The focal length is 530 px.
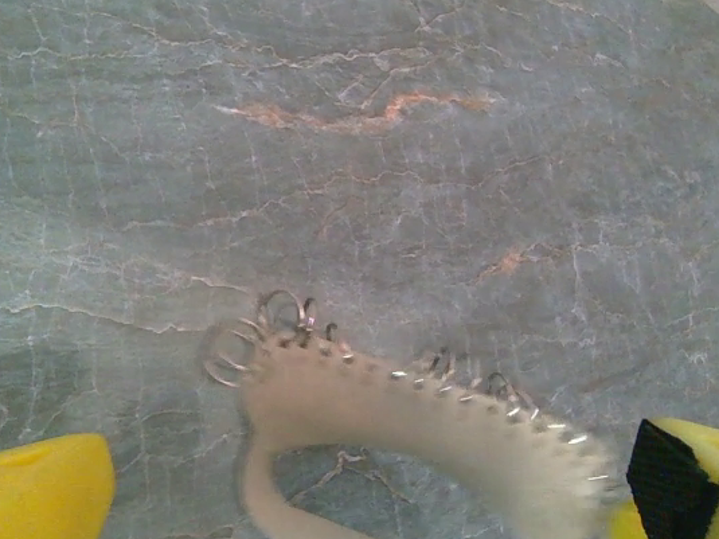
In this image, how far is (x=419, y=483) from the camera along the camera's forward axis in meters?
0.260

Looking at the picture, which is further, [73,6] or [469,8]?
[469,8]

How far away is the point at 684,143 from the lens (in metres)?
0.453

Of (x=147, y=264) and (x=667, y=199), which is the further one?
(x=667, y=199)

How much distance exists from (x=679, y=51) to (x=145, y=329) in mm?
520

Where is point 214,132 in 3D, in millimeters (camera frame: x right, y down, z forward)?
(-65, -61, 234)

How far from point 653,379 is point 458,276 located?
0.609 ft

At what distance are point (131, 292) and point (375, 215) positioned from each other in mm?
123

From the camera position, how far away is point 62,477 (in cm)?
7.8

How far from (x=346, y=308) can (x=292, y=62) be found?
12.5cm

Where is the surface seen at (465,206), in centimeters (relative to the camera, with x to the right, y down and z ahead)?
(6.2, -3.7, 30.6)

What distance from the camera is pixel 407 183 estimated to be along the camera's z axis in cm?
28.6

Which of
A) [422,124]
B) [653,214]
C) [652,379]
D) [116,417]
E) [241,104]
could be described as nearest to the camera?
[116,417]

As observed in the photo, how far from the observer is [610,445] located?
335mm

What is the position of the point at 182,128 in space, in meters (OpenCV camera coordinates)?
(-0.077, -0.061, 0.227)

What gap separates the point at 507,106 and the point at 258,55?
0.555ft

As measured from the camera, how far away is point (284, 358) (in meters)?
0.234

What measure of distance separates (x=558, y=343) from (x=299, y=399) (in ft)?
0.578

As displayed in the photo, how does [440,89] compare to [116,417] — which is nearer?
[116,417]

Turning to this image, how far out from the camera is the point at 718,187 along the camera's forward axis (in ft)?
1.545

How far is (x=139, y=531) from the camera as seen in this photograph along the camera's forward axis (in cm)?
19.6

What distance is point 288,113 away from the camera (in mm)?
255

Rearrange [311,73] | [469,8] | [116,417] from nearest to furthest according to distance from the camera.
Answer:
[116,417], [311,73], [469,8]
